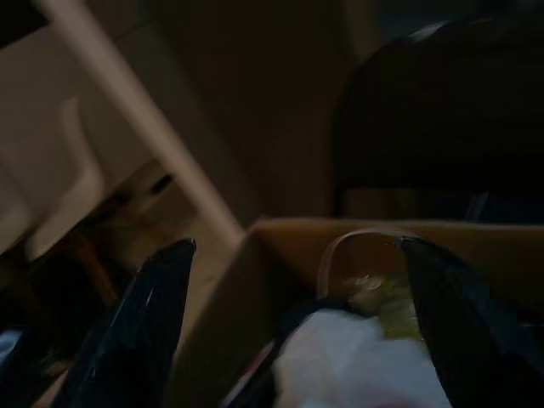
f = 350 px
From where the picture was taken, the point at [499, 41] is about 30.4 centimetres away.
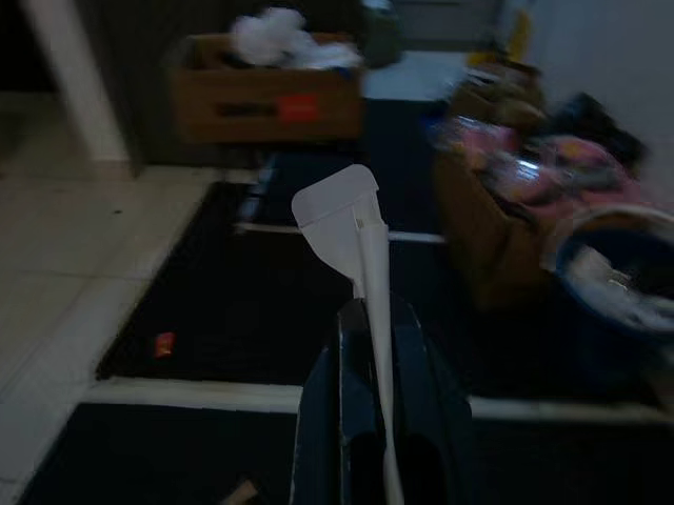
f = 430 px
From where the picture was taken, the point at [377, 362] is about 7.6 centimetres away.
